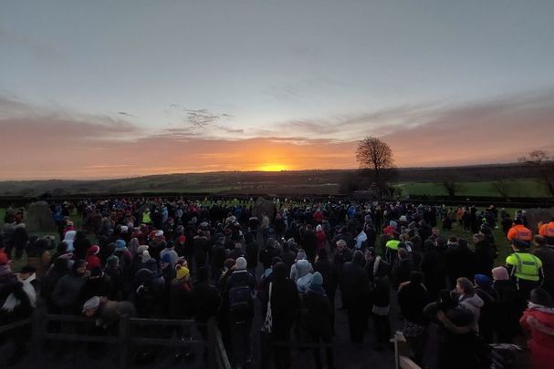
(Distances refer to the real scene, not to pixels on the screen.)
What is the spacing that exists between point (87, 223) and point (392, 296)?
1859 cm

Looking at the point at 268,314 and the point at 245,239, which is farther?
the point at 245,239

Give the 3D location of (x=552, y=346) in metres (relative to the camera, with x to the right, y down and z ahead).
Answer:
(3.44, 2.03, 4.15)

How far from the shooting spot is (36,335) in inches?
247

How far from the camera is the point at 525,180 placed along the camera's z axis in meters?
57.7

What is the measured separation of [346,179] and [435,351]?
194 feet

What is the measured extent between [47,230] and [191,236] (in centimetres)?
1475

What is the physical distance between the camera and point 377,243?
1825 centimetres

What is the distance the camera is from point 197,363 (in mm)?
6754

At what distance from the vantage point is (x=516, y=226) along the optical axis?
916 cm

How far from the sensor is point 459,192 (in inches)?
2124

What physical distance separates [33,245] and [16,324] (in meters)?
4.04

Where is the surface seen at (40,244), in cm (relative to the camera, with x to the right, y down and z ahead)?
(-659, 168, 926)

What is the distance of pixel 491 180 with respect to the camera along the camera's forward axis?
66.1m

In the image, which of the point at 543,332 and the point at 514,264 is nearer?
the point at 543,332

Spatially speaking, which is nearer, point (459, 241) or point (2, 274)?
point (2, 274)

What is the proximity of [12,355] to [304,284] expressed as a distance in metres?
5.95

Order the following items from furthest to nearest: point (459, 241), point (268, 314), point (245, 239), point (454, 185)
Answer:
point (454, 185) → point (245, 239) → point (459, 241) → point (268, 314)

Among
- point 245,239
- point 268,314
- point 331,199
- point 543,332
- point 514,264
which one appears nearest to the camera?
point 543,332

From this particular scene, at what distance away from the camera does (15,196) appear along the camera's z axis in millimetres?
44875

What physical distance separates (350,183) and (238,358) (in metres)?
56.6

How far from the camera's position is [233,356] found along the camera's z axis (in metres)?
6.31

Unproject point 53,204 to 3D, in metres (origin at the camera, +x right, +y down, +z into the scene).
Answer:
(-22.97, 2.06, 34.12)
